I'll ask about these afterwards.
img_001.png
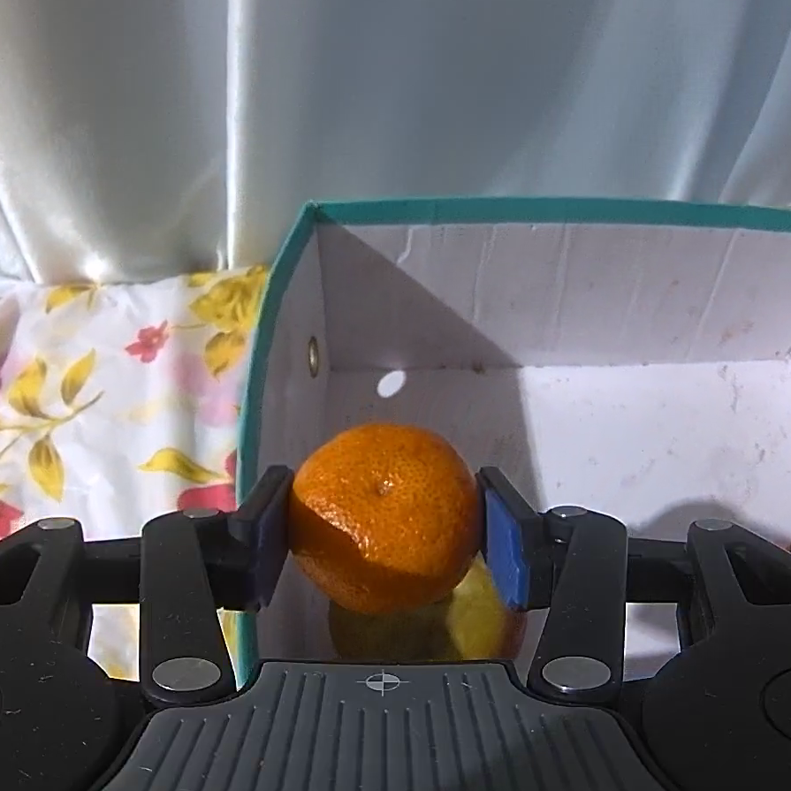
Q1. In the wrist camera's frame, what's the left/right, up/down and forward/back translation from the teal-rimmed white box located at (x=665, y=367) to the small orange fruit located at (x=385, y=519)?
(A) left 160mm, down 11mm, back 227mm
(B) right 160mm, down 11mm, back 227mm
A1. A

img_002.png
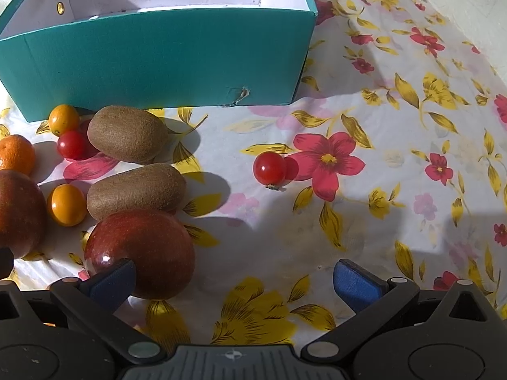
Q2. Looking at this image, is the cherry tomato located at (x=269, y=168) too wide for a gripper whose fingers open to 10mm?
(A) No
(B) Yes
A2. B

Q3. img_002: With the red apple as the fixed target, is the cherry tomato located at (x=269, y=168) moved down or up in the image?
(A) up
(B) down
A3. B

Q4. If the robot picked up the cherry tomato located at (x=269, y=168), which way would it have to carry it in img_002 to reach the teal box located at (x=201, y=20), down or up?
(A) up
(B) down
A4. A

